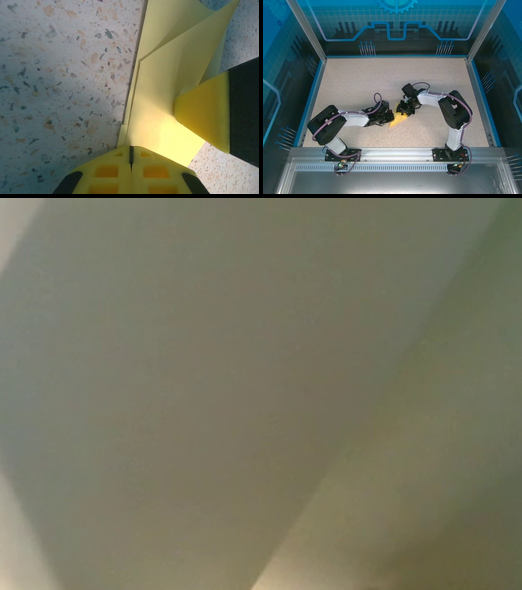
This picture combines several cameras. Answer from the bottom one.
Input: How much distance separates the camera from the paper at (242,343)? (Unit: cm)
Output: 6.6cm
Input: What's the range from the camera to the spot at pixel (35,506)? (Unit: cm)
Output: 9.2cm
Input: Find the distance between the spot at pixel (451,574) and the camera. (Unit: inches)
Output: 2.7in
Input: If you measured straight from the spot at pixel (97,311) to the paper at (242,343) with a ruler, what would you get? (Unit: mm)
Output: 16mm
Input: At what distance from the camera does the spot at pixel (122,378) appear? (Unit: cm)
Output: 7.4cm
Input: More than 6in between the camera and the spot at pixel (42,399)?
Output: no
